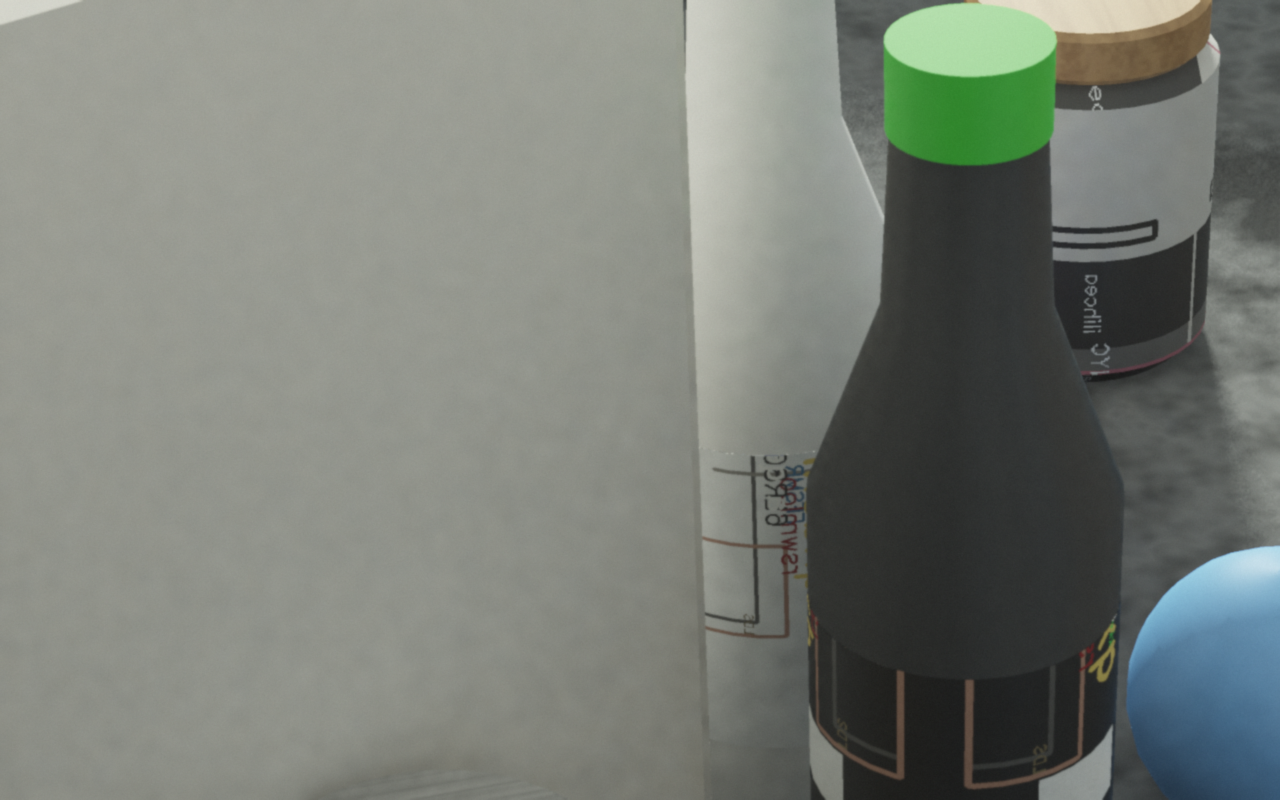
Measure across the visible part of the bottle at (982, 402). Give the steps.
Physical size ≈ 4.7 cm
Edge pixels: (838, 402), (1092, 402)
Size in pixels = 1092 − 838 = 254 px
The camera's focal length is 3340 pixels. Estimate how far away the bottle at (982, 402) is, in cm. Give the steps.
Distance from the camera = focal length × physical size / size in pixels = 3340 × 4.7 / 254 = 61.8 cm
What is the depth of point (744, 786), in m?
0.733
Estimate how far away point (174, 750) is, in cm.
58.5
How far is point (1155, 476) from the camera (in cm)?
88.7
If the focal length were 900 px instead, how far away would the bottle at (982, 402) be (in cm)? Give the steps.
Distance from the camera = focal length × physical size / size in pixels = 900 × 4.7 / 254 = 16.7 cm
